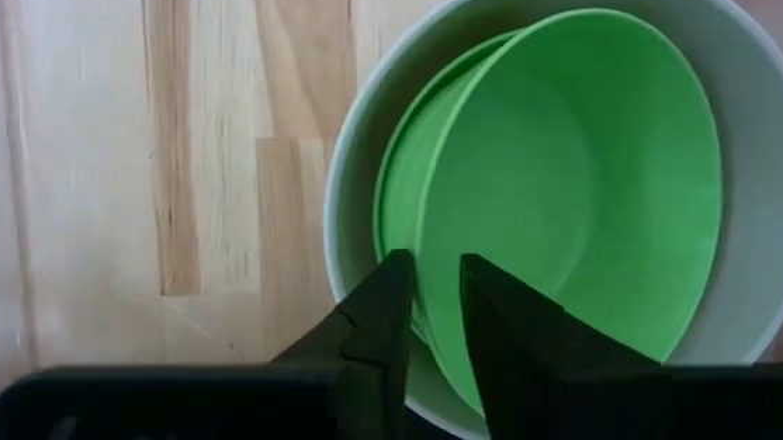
Sideways move to line up with the bright green plastic bowl at [574, 201], please. Give it in cm.
right: 5.3 cm
Can you tell me the distance from the gripper's fingers to the pale grey-white bowl at [771, 145] in cm?
about 13.0 cm
